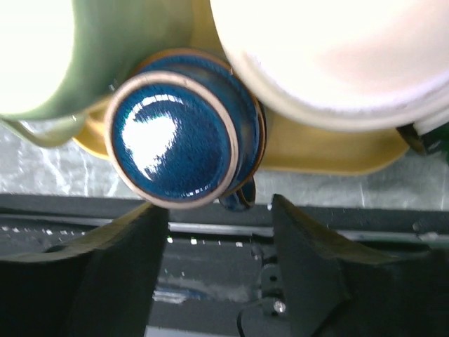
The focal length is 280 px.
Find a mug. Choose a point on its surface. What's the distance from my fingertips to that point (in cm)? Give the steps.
Where the fingertips would meet: pixel (219, 201), depth ~ 14.9 cm
Mug: pixel (186, 128), depth ~ 9.2 cm
Ahead = object depth - fingertip depth = 9.2 - 14.9 = -5.7 cm
Right of the fingertips ~ -0.9 cm
Down from the fingertips ~ -3.1 cm
Total distance = sqrt(ahead**2 + right**2 + down**2) = sqrt((-5.7)**2 + (-0.9)**2 + (-3.1)**2) = 6.6 cm
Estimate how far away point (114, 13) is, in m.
0.087
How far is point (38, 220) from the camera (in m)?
0.259
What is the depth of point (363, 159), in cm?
16.3
